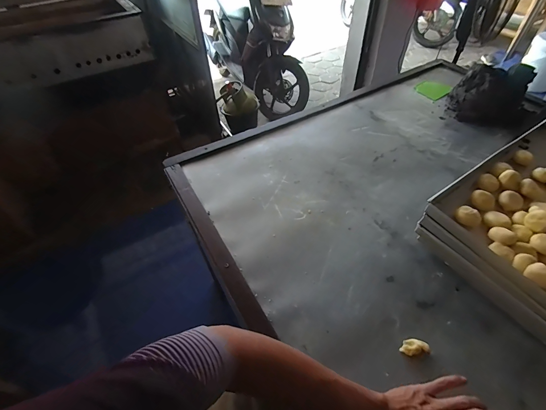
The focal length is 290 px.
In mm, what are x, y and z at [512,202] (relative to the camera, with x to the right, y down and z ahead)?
(459, -6, 548)

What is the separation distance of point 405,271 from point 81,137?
1795mm

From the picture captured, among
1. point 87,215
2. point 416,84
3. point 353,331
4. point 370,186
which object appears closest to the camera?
point 353,331

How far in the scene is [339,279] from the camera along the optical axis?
0.57 m

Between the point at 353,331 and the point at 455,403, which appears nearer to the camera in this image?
the point at 455,403

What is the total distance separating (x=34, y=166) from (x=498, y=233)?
1.95m

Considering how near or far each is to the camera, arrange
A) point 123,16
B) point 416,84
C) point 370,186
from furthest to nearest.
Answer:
point 123,16
point 416,84
point 370,186

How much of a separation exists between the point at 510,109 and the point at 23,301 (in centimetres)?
252.8

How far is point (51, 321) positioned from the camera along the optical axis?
190.4cm

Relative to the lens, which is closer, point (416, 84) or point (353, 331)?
point (353, 331)

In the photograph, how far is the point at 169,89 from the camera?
7.309 feet

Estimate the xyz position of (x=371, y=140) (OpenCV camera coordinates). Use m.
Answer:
(0.298, -0.197, 0.869)

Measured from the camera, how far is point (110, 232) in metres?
2.10

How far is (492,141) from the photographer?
85.8 cm

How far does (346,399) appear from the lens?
38.4cm

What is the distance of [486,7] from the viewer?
1.33 m

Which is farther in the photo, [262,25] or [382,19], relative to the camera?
[262,25]

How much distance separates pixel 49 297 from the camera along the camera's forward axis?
1866 mm

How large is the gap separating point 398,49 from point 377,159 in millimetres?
1270

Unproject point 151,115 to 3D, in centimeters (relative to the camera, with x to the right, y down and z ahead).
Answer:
(-83.1, -61.4, 195.8)

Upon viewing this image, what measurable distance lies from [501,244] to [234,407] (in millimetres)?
566

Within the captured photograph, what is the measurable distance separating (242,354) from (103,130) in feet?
5.94

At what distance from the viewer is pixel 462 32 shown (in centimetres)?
148.8
